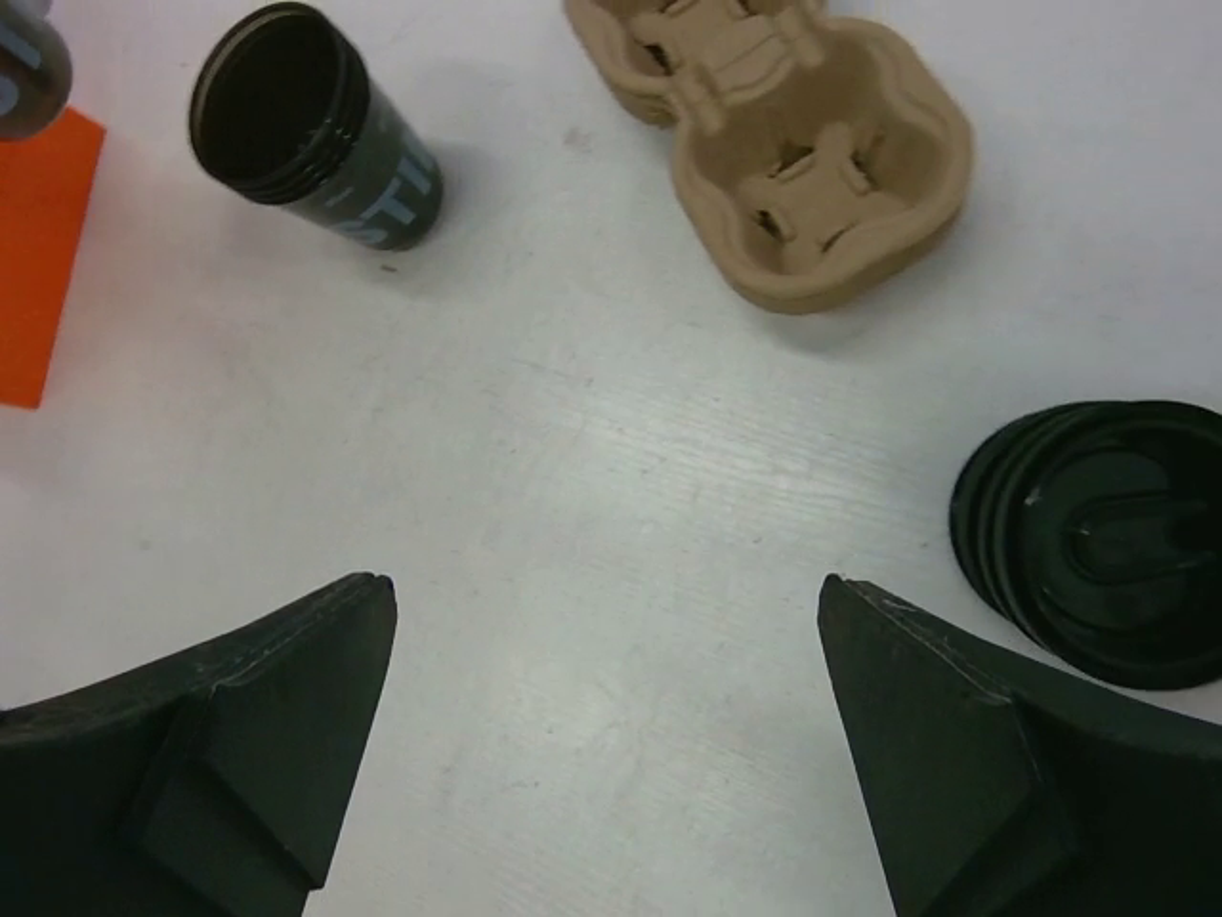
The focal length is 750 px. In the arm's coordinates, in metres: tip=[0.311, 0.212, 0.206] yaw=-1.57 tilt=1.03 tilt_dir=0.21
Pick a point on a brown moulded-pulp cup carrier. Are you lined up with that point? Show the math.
Brown moulded-pulp cup carrier: pixel (825, 148)
Spot straight below the gripper: (745, 551)
Error right in the image ≈ 0.043 m
Error up in the image ≈ 0.178 m
Image right, in the arm's axes = (cos(yaw), sin(yaw)) = (cos(-1.57), sin(-1.57)) = (0.001, -1.000)
Image up, in the arm's axes = (-sin(yaw), cos(yaw)) = (1.000, 0.001)
Move = error right * image right + error up * image up = 0.043 * (0.001, -1.000) + 0.178 * (1.000, 0.001) = (0.178, -0.043) m
New position = tip + move = (0.311, 0.212) + (0.178, -0.043) = (0.489, 0.169) m
Length of the move = sqrt(0.178^2 + (-0.043)^2) = 0.183 m
Lined up (within 0.02 m)? 0.183 >= 0.02, so no
